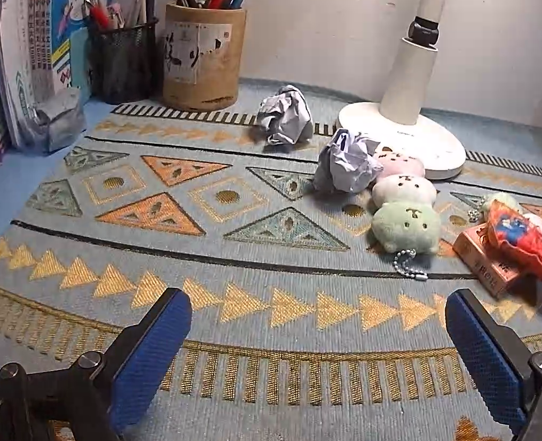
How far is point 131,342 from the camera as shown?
83 millimetres

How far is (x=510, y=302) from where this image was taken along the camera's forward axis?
193 mm

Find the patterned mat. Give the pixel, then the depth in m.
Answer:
(265,247), 0.221 m

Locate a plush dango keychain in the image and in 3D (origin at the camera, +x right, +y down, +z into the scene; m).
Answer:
(406, 207), at (0.097, -0.009, 0.221)

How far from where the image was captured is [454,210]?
0.273m

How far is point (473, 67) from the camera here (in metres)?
0.371

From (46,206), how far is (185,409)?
194 mm

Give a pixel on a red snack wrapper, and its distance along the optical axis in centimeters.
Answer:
(528, 239), 18.7 centimeters

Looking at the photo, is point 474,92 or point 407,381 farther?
point 474,92

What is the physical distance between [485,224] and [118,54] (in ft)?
1.427

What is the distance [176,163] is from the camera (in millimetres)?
285

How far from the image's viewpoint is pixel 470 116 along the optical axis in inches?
16.57

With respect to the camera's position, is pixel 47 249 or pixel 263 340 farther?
pixel 47 249

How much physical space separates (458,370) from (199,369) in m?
0.146

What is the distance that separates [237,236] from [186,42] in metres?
0.226

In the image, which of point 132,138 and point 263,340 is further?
point 132,138

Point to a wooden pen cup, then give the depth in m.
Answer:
(205, 57), 0.320 m

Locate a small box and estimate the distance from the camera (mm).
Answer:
(485, 258), 202 mm

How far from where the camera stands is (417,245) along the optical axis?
0.209 metres

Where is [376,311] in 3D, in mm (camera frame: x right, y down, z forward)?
(63, 57, 189)

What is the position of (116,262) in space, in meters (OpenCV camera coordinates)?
(-0.102, 0.028, 0.198)

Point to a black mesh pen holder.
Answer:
(122, 62)

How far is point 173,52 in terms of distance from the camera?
1.053 ft
